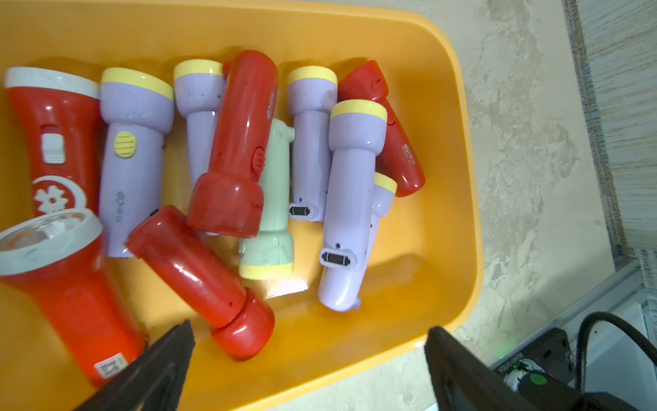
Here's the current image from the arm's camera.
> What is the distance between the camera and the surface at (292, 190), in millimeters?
218mm
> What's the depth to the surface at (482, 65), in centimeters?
32.0cm
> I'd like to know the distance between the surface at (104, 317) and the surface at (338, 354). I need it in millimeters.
169mm
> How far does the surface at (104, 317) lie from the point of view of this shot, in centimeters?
15.0cm
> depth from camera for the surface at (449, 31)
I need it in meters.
0.302m
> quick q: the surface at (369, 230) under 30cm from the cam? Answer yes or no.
yes
